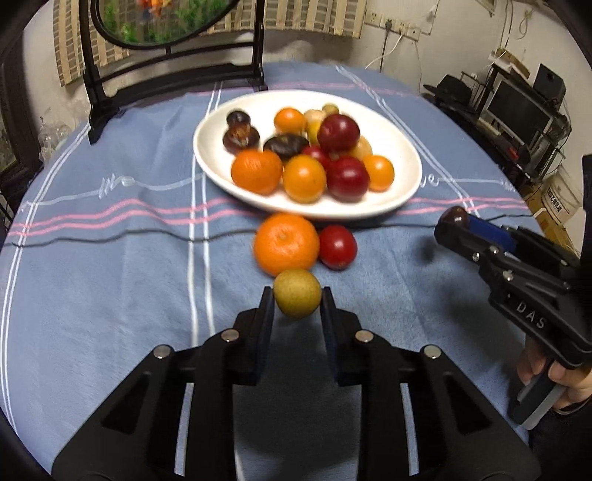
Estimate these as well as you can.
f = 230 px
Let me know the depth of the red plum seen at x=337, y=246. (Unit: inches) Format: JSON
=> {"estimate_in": 6}
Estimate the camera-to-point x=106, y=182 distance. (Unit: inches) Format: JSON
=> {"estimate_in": 8}
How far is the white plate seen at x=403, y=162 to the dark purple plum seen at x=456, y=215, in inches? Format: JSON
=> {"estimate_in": 5}
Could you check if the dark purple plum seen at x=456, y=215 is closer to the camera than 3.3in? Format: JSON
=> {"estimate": false}
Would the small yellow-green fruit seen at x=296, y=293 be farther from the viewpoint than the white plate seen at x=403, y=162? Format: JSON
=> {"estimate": false}
